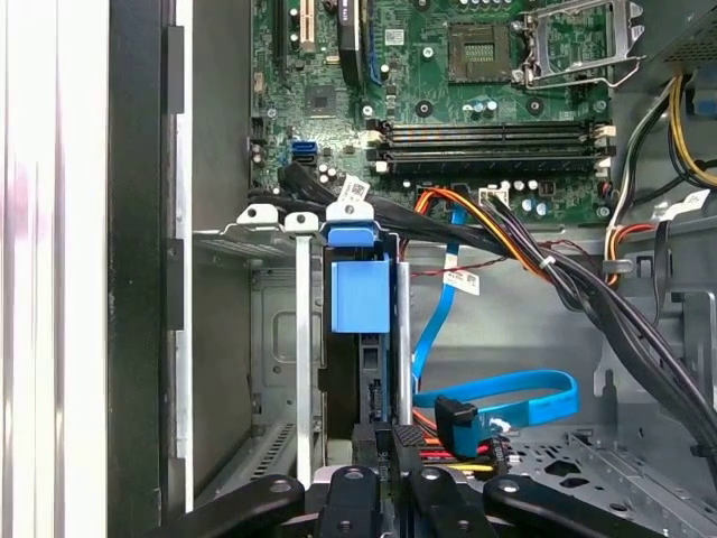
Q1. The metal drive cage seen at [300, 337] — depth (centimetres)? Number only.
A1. 16.6

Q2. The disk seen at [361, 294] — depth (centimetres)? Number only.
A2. 16.1

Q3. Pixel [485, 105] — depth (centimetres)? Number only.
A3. 30.0

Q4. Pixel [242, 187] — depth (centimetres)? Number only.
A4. 28.1

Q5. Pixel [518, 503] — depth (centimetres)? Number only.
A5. 10.4

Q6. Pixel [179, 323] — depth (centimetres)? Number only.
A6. 15.4

